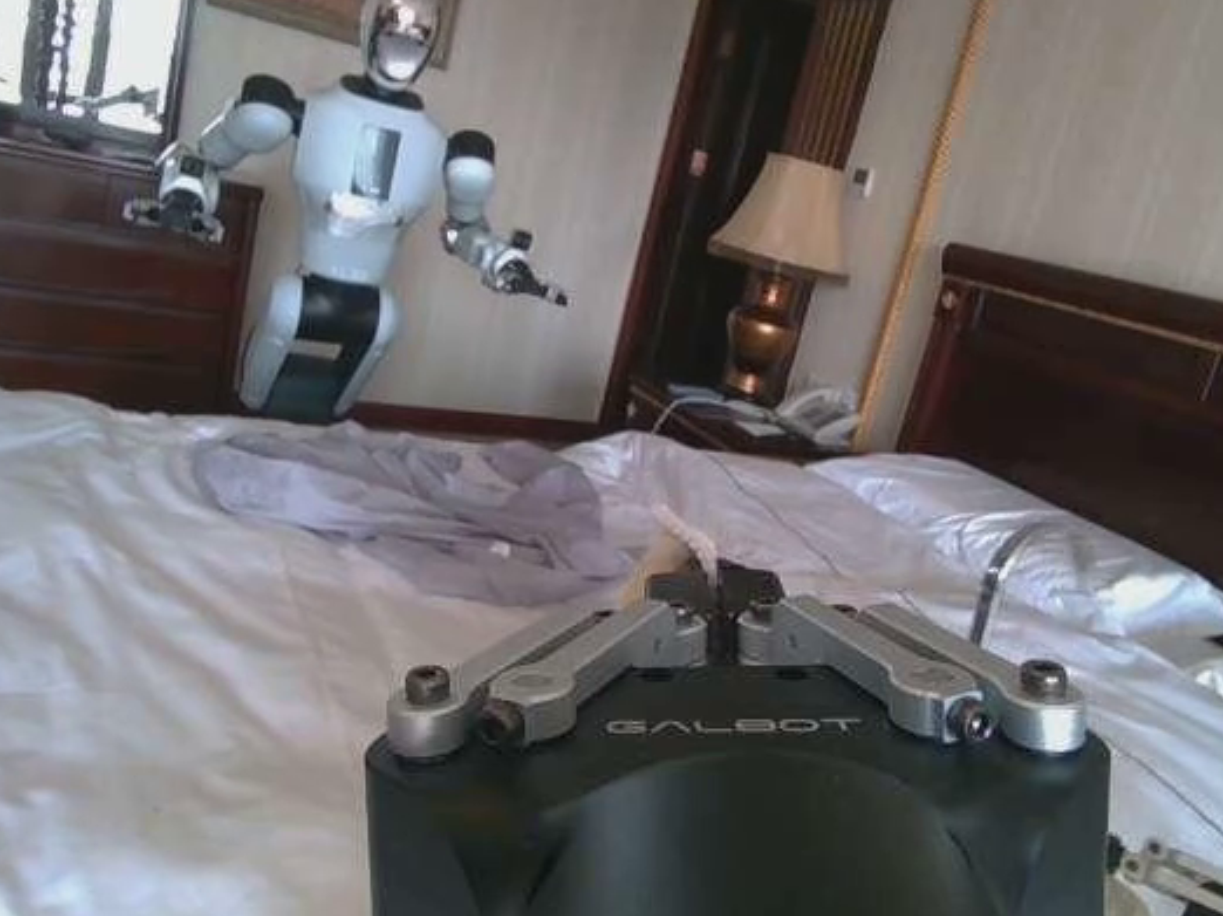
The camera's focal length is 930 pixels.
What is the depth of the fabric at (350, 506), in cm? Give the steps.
True size ≈ 52.5 cm
Edge pixels: (209, 491), (600, 533)
Apparent size = √((600 - 209)² + (533 - 491)²) = 393 px
Distance = focal length × true size / apparent size = 930 × 52.5 / 393 = 124.2 cm
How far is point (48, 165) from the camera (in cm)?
252.5
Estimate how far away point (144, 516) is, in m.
1.141
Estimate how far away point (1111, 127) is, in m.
2.131
